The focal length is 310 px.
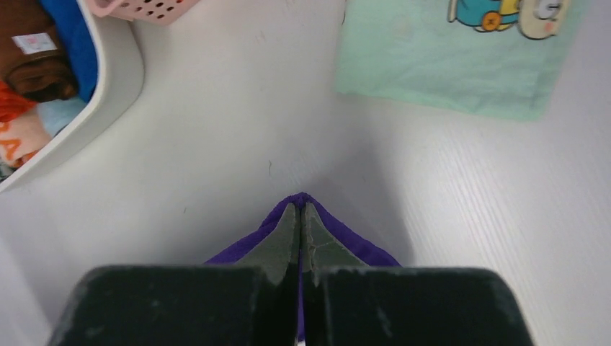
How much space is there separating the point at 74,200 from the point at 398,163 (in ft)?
1.527

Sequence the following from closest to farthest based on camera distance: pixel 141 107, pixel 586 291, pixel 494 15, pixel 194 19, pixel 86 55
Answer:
pixel 494 15, pixel 586 291, pixel 86 55, pixel 194 19, pixel 141 107

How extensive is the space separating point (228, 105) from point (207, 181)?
3.80 inches

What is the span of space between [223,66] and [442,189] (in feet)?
0.874

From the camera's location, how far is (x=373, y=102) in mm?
305

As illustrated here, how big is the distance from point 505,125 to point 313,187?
0.622 feet

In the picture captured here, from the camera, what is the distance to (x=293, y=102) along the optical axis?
330 millimetres

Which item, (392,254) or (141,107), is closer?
(392,254)

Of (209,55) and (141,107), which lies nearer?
(209,55)

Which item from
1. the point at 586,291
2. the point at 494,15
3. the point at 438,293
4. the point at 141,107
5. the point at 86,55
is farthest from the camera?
the point at 141,107

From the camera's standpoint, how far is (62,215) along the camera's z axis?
47.7cm

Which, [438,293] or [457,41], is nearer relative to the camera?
[438,293]

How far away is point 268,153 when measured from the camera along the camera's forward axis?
0.350 m

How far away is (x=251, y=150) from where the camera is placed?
1.167ft

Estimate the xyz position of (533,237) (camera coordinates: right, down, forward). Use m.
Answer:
(0.211, 0.058, 0.283)

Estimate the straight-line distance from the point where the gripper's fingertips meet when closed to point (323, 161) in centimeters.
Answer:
18.6

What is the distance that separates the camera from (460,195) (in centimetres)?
29.6

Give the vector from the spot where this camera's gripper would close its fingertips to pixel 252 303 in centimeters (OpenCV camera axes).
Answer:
(-0.4, -0.2, -11.3)

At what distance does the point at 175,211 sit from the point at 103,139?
0.144 meters

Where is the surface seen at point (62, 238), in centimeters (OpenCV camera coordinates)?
(-38.1, 10.2, 48.7)

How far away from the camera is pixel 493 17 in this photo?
10.05 inches

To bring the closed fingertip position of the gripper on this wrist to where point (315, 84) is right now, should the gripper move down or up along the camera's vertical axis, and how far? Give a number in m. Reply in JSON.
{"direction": "up", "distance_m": 0.108}

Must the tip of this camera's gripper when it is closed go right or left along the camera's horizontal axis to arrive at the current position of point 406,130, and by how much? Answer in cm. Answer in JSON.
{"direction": "right", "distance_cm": 10.0}

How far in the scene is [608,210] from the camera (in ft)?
0.862

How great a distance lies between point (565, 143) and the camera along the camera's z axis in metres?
0.263

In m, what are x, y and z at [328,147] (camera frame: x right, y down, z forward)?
(0.026, -0.028, 0.327)

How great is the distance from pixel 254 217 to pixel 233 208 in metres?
0.029
